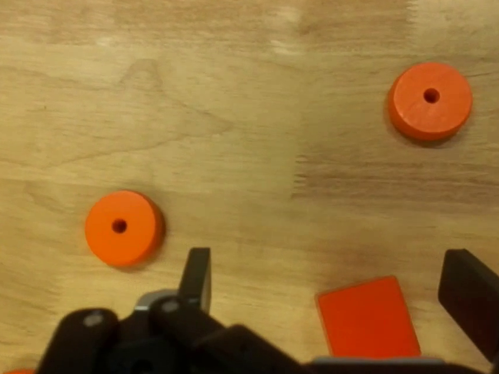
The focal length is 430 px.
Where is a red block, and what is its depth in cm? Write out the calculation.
Pixel: (364, 312)
Edge pixels: (326, 335), (408, 314)
Apparent size = √((408 - 326)² + (335 - 314)²) = 85 px
True size ≈ 3.3 cm
Depth = focal length · true size / apparent size = 430 · 3.3 / 85 = 16.7 cm
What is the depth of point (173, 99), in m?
0.22
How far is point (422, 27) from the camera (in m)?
0.22
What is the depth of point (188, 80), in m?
0.23
